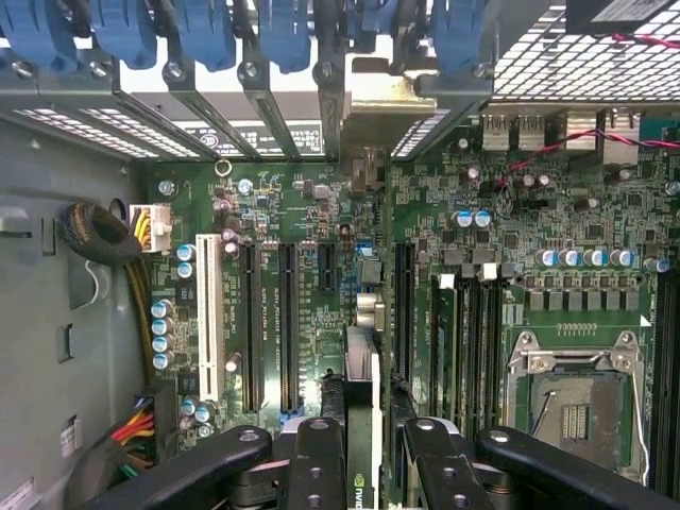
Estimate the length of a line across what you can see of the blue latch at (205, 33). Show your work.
Actual size ~ 1.2 cm
Edges: (181, 38), (232, 29)
Size in pixels = sqrt((232 - 181)**2 + (38 - 29)**2) = 52 px
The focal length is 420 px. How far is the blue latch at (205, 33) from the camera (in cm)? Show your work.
Distance from the camera = focal length * actual size / size in pixels = 420 * 1.2 / 52 = 9.7 cm
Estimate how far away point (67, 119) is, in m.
0.136
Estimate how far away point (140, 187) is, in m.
0.221
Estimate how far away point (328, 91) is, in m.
0.115
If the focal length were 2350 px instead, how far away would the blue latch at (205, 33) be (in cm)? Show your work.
Distance from the camera = focal length * actual size / size in pixels = 2350 * 1.2 / 52 = 54.2 cm
